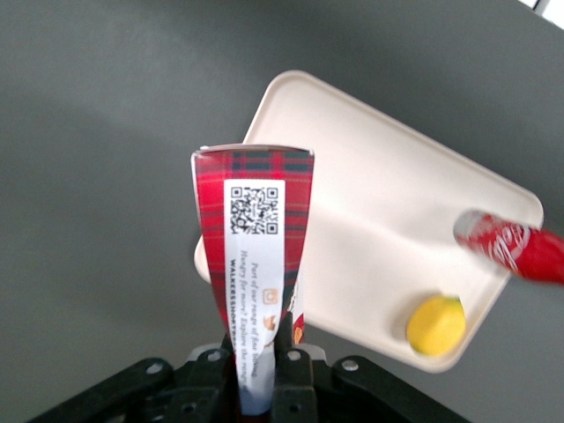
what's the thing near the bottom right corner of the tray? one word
Lemon
Which of the white label @ (256, 256) and the cream tray @ (378, 211) is at the greater distance from the camera?
the cream tray
Are the camera and the box @ (256, 237) less than 7.7 cm apart? Answer yes or no.
no
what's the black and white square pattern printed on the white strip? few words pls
A QR code
Would you say pixel (196, 331) is behind pixel (442, 17), depth-wise, from the camera's view? Answer yes or no.
yes
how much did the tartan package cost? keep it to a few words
Can't tell from the photo
